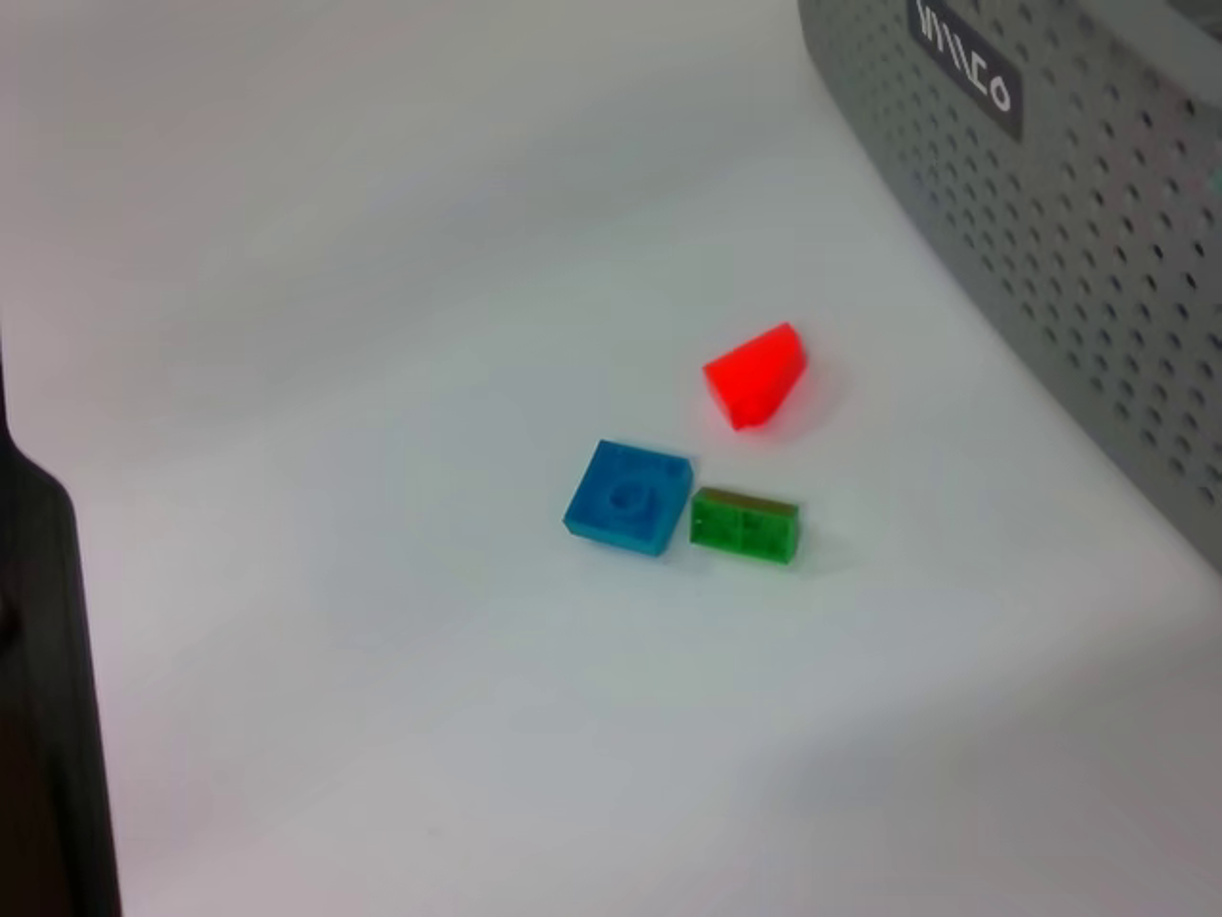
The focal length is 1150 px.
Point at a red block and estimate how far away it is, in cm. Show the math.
Pixel: (753, 381)
Edge pixels: (720, 402), (804, 356)
Size in the image = √((804 − 720)² + (402 − 356)²) = 96 px
True size ≈ 3.2 cm
Distance from the camera = focal length × true size ÷ size in the image = 1150 × 3.2 ÷ 96 = 38.3 cm
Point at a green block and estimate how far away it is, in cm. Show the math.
Pixel: (736, 524)
Edge pixels: (692, 514), (799, 536)
Size in the image = √((799 − 692)² + (536 − 514)²) = 109 px
True size ≈ 3.3 cm
Distance from the camera = focal length × true size ÷ size in the image = 1150 × 3.3 ÷ 109 = 34.8 cm
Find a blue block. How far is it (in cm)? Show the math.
Pixel: (631, 497)
Edge pixels: (582, 480), (680, 513)
Size in the image = √((680 − 582)² + (513 − 480)²) = 103 px
True size ≈ 3.4 cm
Distance from the camera = focal length × true size ÷ size in the image = 1150 × 3.4 ÷ 103 = 38.0 cm
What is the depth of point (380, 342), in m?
0.437
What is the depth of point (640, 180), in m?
0.448
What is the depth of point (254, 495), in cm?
41.3
